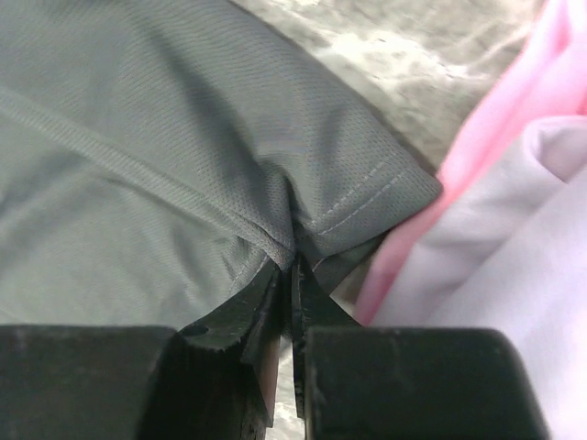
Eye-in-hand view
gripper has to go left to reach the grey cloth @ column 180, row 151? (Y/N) Y
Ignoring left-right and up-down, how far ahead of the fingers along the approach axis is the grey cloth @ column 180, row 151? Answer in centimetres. 1.8
